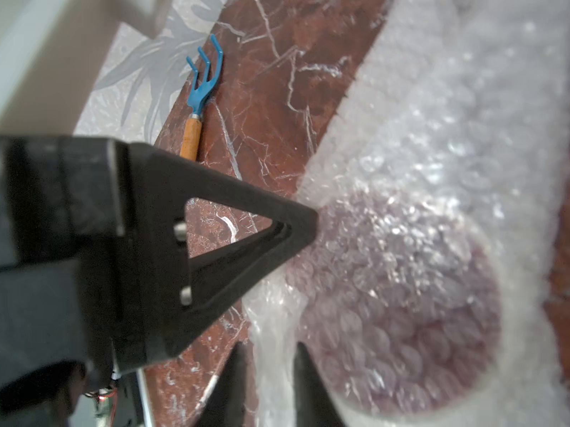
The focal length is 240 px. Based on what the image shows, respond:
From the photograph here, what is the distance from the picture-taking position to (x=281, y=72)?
0.913 ft

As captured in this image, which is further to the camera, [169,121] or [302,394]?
[169,121]

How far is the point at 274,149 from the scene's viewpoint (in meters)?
0.259

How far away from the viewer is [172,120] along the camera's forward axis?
0.417 metres

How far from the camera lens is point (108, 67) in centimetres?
39.8

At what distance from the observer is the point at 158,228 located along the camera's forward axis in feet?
0.216

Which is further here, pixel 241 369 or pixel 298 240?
pixel 298 240

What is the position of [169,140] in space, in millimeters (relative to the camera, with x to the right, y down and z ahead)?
(-205, -121, 409)

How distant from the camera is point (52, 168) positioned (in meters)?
0.042

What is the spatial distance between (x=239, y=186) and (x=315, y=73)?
20.9 cm

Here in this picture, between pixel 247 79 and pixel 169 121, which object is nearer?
pixel 247 79

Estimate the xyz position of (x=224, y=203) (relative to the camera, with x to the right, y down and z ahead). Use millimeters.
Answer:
(-21, -3, 83)

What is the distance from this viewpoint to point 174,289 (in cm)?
7.2

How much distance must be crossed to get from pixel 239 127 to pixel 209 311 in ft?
0.847

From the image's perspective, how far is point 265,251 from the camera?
4.18 inches

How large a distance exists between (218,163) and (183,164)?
25.4cm

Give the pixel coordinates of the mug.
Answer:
(395, 302)

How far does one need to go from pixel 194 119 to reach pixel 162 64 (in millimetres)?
194
